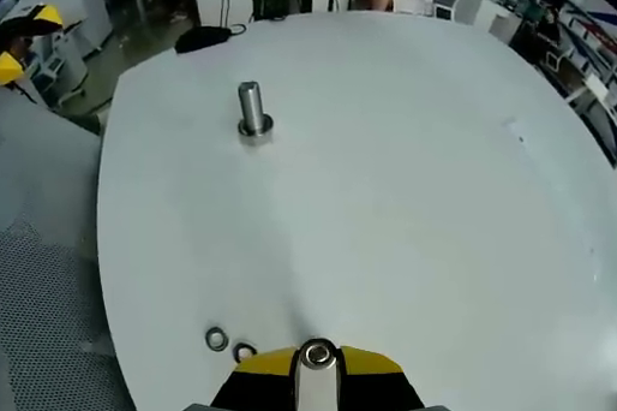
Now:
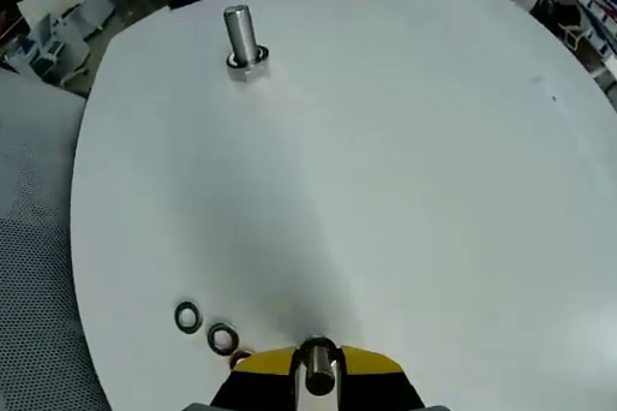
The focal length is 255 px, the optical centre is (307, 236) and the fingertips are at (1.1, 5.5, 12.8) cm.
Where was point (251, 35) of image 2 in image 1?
[259, 107]
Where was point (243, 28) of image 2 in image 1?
[253, 103]
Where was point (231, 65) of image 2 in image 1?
[241, 132]
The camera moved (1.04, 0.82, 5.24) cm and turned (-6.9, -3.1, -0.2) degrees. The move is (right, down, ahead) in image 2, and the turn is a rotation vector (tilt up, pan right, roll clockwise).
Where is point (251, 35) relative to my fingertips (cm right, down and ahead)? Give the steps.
Match in image 1: (259, 107)
Lens distortion: too large to triangulate
Depth ≈ 14.3 cm
Right of the camera ≈ -4.2 cm
Down from the camera ≈ -15.0 cm
Offset = (right, down, depth) - fingertips = (-4.2, -15.0, 14.3) - (1.1, 5.5, 12.8) = (-5.3, -20.5, 1.5) cm
Between the fingers? no
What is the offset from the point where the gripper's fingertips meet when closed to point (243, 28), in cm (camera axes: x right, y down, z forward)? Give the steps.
Match in image 1: (253, 103)
Lens distortion: too large to triangulate
Depth ≈ 13.3 cm
Right of the camera ≈ -4.6 cm
Down from the camera ≈ -15.0 cm
Offset = (right, down, depth) - fingertips = (-4.6, -15.0, 13.3) - (1.1, 5.5, 12.8) = (-5.7, -20.5, 0.5) cm
Between the fingers? no
